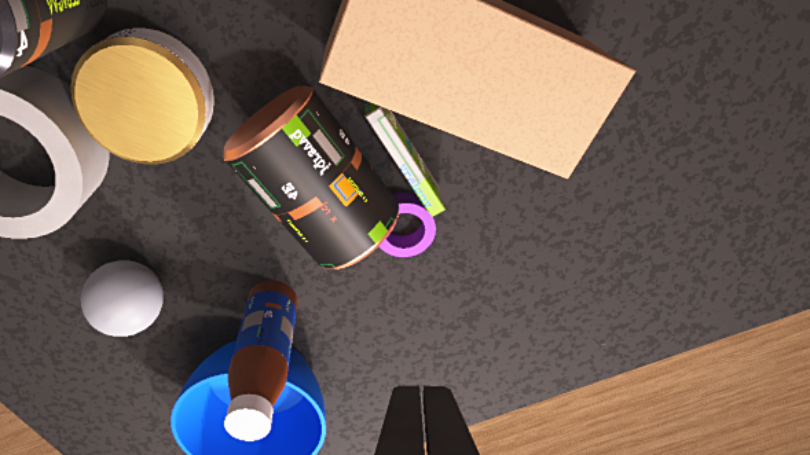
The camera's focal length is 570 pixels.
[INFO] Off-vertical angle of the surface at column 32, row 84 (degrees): 0
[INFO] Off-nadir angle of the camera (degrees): 30
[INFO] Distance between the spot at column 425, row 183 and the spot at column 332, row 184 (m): 0.072
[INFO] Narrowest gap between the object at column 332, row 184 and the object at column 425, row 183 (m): 0.016
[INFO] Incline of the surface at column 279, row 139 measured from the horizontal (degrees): 18
